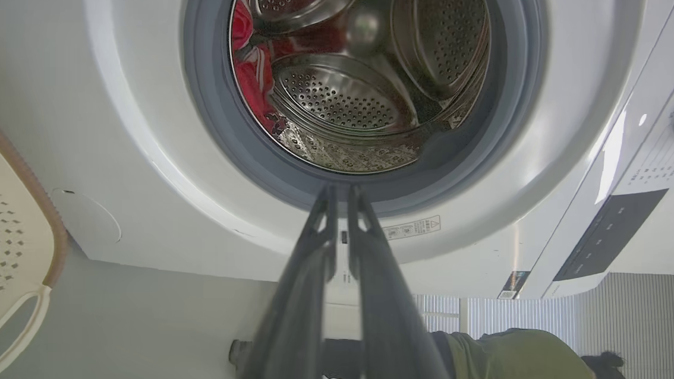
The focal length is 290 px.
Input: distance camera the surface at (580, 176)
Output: Approx. 0.293m
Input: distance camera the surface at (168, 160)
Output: Approx. 0.369m
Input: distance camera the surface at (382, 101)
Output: Approx. 0.711m
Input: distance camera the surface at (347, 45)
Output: Approx. 0.656m
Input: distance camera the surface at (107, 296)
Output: Approx. 0.589m
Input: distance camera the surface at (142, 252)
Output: Approx. 0.473m
